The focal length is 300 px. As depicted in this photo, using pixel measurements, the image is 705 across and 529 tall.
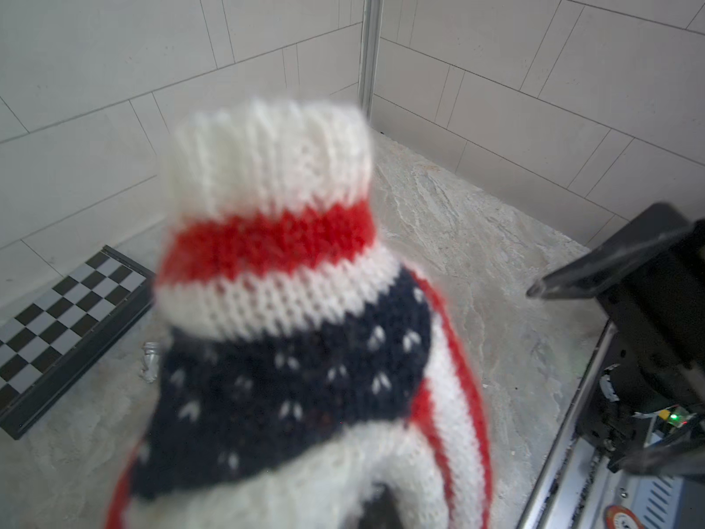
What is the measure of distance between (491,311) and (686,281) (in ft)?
1.140

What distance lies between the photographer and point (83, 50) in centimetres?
40.7

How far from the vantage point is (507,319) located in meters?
0.505

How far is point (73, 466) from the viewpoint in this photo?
335 millimetres

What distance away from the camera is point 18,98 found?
38.1 cm

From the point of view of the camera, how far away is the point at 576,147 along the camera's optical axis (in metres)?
0.605

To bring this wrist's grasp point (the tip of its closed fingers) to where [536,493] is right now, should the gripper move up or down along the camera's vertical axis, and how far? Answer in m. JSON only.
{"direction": "down", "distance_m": 0.210}

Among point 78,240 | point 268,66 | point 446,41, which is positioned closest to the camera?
point 78,240

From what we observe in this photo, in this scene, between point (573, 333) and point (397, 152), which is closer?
point (573, 333)

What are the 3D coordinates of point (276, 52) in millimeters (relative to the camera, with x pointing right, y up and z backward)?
(-155, 397, -614)

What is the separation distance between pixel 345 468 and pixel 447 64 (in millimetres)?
805

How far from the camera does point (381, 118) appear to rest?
882mm

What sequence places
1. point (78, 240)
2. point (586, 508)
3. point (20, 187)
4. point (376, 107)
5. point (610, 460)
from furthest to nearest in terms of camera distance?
point (376, 107) > point (78, 240) > point (20, 187) > point (610, 460) > point (586, 508)

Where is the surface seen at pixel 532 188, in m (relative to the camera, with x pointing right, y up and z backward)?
(0.407, 0.160, -0.695)

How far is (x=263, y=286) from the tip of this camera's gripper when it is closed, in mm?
66

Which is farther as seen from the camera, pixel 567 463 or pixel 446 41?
pixel 446 41

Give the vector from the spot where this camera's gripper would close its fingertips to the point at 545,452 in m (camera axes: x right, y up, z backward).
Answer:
(0.261, -0.178, -0.296)

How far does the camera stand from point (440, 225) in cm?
62.8

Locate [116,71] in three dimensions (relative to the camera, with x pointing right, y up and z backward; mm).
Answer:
(-352, 268, -444)

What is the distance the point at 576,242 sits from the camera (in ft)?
2.252

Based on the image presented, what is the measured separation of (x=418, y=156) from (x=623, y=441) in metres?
0.636

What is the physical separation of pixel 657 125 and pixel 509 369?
0.454 meters

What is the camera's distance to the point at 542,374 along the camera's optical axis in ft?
1.478

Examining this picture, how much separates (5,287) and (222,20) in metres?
0.545

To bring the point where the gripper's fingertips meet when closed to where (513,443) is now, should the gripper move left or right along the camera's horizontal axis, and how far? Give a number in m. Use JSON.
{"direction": "right", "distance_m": 0.221}

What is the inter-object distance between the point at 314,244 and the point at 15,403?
524mm

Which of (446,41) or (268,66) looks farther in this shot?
(446,41)
